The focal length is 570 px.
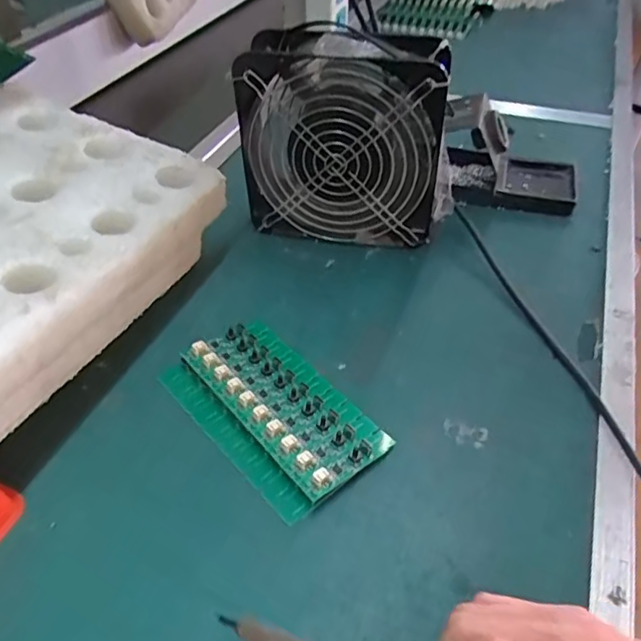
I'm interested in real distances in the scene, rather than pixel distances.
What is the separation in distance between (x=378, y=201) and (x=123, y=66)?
0.471 metres

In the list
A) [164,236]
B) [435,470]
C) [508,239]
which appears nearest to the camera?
[435,470]

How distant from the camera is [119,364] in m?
0.385

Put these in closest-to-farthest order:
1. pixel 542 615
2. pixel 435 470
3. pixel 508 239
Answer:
1. pixel 542 615
2. pixel 435 470
3. pixel 508 239

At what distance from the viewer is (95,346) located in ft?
1.150

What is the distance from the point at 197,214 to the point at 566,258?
0.947 feet

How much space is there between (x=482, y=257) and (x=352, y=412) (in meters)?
0.178

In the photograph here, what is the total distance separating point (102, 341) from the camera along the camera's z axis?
35.9cm

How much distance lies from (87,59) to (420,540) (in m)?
0.642

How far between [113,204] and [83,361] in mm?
103

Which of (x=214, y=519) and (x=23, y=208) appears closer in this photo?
(x=214, y=519)

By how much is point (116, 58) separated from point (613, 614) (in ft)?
2.464

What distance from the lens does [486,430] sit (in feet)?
1.113

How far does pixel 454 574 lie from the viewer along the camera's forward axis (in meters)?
0.279

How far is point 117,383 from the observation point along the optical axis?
372 millimetres

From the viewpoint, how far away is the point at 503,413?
1.148 ft

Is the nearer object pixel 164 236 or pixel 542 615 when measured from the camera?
pixel 542 615

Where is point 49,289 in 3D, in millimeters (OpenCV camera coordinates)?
(-144, -16, 302)

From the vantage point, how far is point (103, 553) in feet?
0.948

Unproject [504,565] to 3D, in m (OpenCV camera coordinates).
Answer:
(0.092, 0.122, 0.281)

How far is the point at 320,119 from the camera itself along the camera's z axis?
40.5 cm

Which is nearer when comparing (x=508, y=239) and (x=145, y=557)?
(x=145, y=557)

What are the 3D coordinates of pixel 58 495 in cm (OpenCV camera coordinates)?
(-14.6, 9.8, 31.6)
